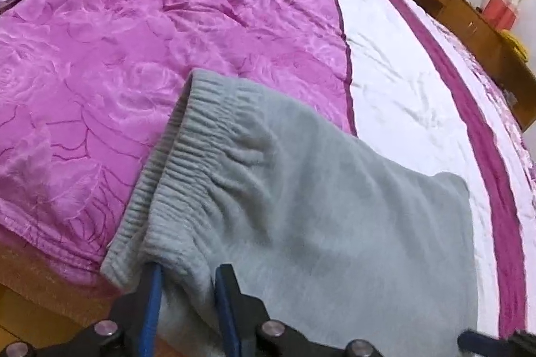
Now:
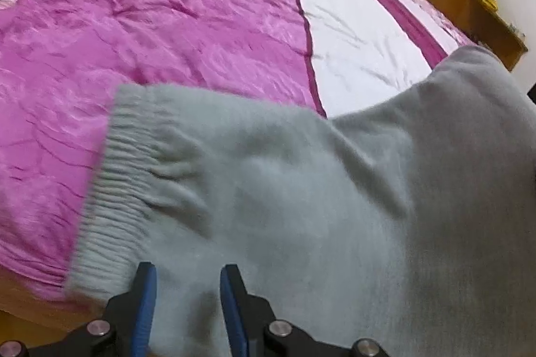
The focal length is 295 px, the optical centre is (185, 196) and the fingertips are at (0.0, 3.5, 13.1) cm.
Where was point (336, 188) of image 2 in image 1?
[373, 212]
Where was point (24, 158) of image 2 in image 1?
[69, 138]
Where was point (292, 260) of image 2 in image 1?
[330, 273]
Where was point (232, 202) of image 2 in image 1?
[290, 203]
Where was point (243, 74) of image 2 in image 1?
[288, 91]
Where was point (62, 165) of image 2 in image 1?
[109, 151]
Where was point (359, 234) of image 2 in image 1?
[385, 259]
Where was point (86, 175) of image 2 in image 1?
[134, 165]
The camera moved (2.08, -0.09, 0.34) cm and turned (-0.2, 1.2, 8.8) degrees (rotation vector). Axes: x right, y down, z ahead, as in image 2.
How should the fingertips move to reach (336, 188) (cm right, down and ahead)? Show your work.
Same point in image 1: (373, 212)
Lens distortion: too large to triangulate
Depth ≈ 15.5 cm
Right of the camera ≈ 8.8 cm
Down from the camera ≈ -0.5 cm
From the fingertips = (right, down, depth) − fingertips = (8.8, -0.5, 15.5) − (0.0, 3.5, 13.1) = (8.8, -4.0, 2.4) cm
Would closing now pinch that exact spot? no
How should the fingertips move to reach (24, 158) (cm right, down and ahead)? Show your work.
Same point in image 1: (69, 138)
Lens distortion: too large to triangulate
Depth ≈ 15.8 cm
Right of the camera ≈ -9.7 cm
Down from the camera ≈ -2.3 cm
From the fingertips = (right, down, depth) − fingertips = (-9.7, -2.3, 15.8) − (0.0, 3.5, 13.1) = (-9.7, -5.8, 2.7) cm
Would closing now pinch that exact spot? no
